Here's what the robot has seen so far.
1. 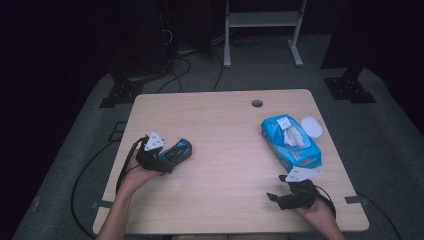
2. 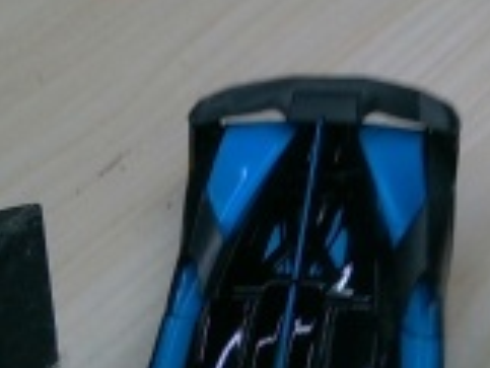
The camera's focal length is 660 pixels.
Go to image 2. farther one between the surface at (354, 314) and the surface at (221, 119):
the surface at (221, 119)
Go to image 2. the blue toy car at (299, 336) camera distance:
5 inches
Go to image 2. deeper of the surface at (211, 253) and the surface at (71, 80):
the surface at (71, 80)
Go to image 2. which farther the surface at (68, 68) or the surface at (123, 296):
the surface at (68, 68)
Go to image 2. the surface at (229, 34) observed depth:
9 inches
